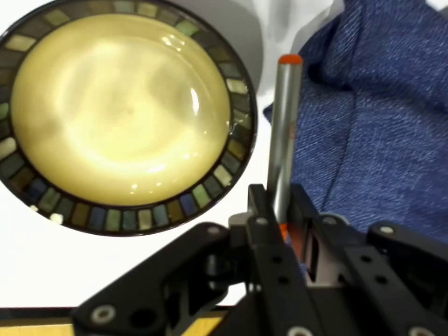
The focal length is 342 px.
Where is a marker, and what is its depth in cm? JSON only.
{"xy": [286, 126], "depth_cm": 15.3}
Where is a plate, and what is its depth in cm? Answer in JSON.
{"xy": [121, 108], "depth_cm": 29.3}
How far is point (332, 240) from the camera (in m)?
0.113
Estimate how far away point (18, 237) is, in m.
0.355
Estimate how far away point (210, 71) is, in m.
0.283
